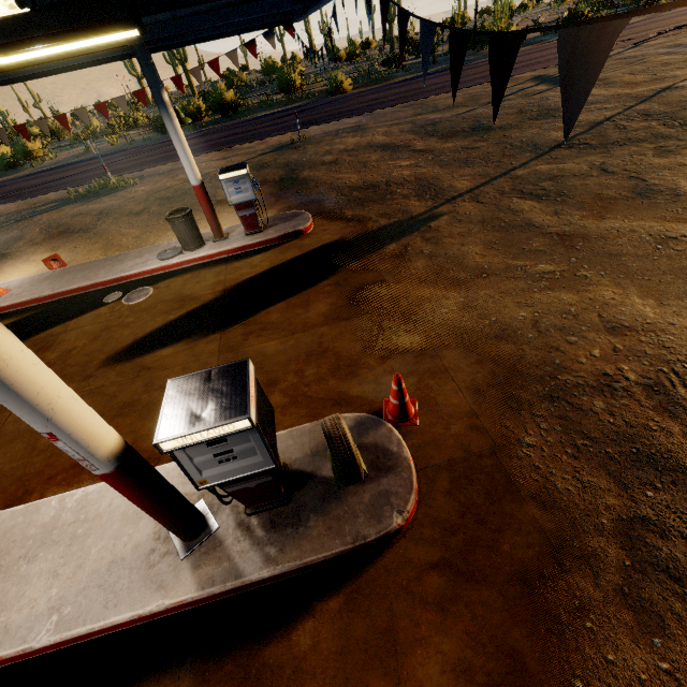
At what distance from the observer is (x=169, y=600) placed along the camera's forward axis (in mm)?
3004

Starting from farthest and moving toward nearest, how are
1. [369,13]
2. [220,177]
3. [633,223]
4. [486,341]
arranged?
1. [220,177]
2. [633,223]
3. [486,341]
4. [369,13]

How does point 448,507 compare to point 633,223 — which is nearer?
point 448,507

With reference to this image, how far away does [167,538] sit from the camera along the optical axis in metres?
3.41

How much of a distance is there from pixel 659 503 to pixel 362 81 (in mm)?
32386

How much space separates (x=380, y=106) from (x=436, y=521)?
1970 cm

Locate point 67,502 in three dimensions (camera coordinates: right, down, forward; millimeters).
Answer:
(-3132, 1806, 3893)

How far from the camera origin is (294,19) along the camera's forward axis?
7.70m

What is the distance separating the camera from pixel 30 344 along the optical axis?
23.0 feet

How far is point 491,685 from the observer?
2.45 meters

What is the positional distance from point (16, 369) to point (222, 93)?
2956cm

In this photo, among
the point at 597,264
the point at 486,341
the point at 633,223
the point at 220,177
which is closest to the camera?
the point at 486,341

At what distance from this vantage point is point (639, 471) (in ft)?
11.0

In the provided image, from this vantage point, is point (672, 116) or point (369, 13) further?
point (672, 116)

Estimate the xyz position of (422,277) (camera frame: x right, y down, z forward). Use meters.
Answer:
(1.50, -1.25, 6.52)

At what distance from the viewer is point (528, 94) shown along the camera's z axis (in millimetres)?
14250

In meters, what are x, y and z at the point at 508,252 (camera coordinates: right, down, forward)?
(3.17, -1.75, 6.61)

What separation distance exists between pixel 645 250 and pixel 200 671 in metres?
8.21

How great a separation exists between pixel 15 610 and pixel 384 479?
3.60 metres

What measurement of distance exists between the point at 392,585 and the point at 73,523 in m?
3.41

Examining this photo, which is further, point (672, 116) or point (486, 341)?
point (672, 116)

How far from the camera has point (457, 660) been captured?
257 cm

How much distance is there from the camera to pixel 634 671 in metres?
2.41
